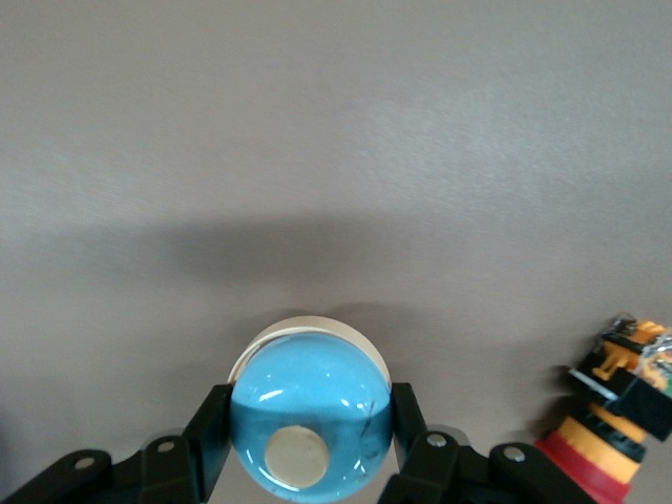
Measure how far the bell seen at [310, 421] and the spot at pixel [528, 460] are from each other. Approximately 6.1 cm.
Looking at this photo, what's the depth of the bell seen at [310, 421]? Approximately 12.4 cm.
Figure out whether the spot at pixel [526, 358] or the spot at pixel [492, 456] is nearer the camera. The spot at pixel [492, 456].
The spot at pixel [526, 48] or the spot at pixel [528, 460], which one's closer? The spot at pixel [528, 460].
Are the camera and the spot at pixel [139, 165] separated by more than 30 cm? No.
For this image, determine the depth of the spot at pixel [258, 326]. Approximately 19.2 cm.
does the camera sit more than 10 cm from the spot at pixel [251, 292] Yes.
